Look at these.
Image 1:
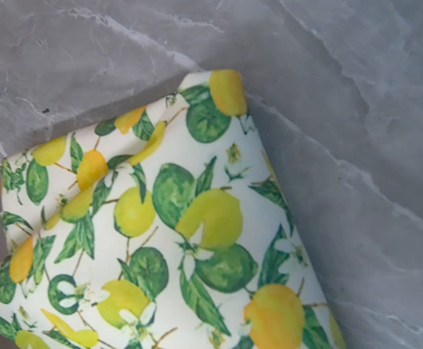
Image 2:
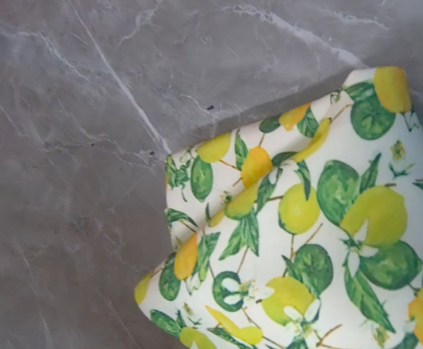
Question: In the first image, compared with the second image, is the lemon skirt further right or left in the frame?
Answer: left

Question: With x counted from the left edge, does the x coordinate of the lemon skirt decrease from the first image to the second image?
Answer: no

